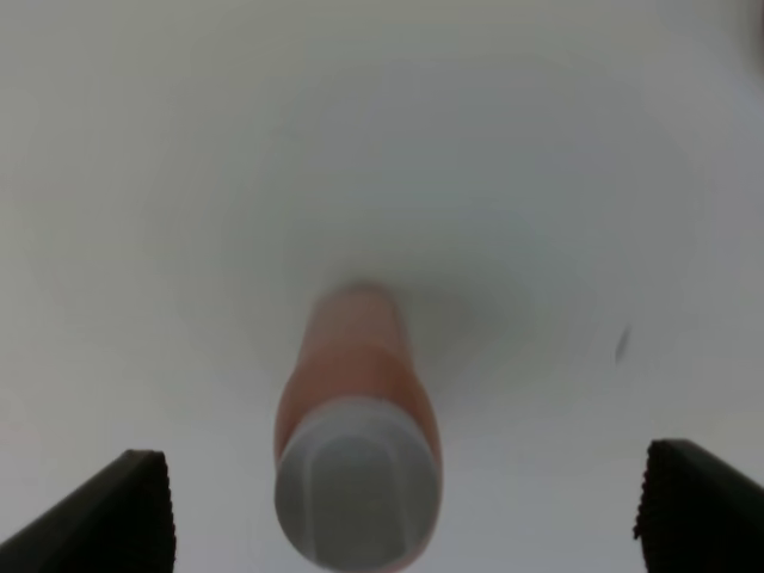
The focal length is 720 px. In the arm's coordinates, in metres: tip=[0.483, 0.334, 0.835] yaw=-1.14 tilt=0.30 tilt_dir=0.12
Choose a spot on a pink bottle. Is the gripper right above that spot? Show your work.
Pink bottle: at (359, 468)
Spot straight below the gripper: (408, 466)
Offset right in the picture ~ -0.009 m
Offset up in the picture ~ 0.001 m
Picture right, in the arm's axes = (cos(yaw), sin(yaw)) = (cos(-1.14), sin(-1.14)) = (0.418, -0.909)
Picture up, in the arm's axes = (-sin(yaw), cos(yaw)) = (0.909, 0.418)
Move = offset right * picture right + offset up * picture up = -0.009 * (0.418, -0.909) + 0.001 * (0.909, 0.418) = (-0.003, 0.009) m
New position = tip + move = (0.483, 0.334) + (-0.003, 0.009) = (0.480, 0.343) m
Length of the move = sqrt((-0.003)**2 + 0.009**2) = 0.009 m
Lined up (within 0.02 m)? 0.009 < 0.02, so yes
